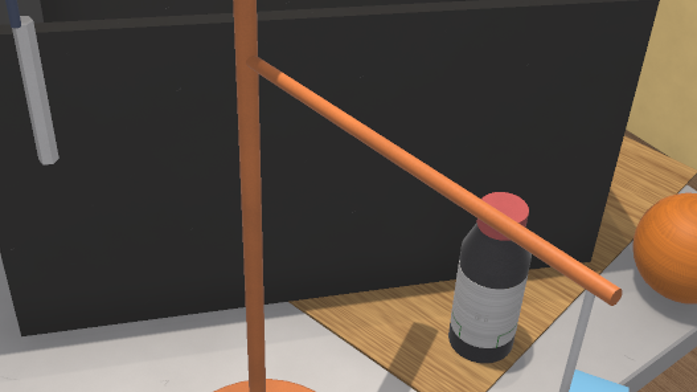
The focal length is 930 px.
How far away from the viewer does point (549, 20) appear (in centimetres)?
54.5

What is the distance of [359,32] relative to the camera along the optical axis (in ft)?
1.72

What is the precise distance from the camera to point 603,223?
0.73 m

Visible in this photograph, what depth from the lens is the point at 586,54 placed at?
0.57m

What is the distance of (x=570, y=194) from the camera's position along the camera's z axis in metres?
0.64

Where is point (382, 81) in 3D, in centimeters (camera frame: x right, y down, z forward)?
(2.0, -6.8, 55.0)

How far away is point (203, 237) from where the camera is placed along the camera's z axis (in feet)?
1.96

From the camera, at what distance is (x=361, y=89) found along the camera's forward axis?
1.806ft

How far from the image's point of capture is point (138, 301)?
62.2 centimetres

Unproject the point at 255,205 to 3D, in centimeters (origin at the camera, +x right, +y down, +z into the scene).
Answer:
(-4.1, 0.4, 42.3)

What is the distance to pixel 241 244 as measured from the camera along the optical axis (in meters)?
0.61
